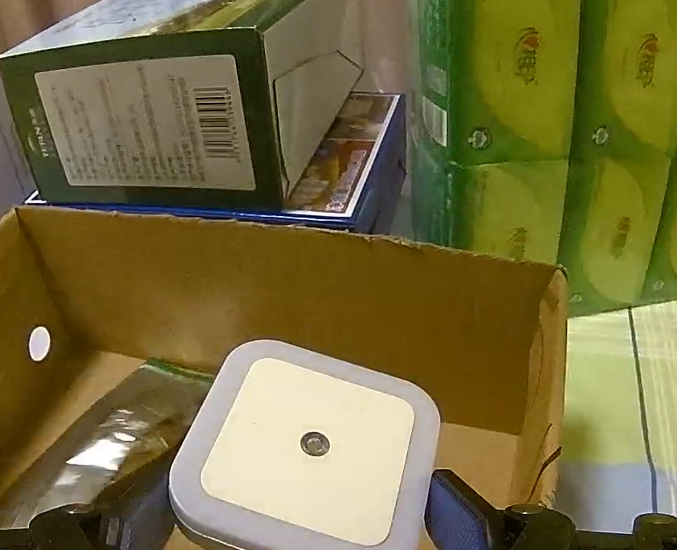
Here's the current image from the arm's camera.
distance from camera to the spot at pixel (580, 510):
11.8 inches
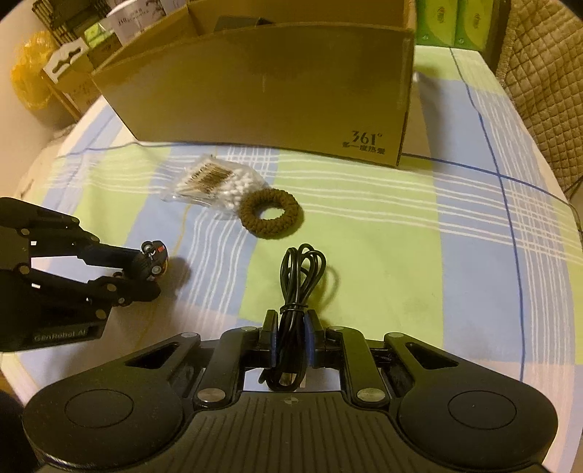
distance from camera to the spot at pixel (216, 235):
8.9 inches
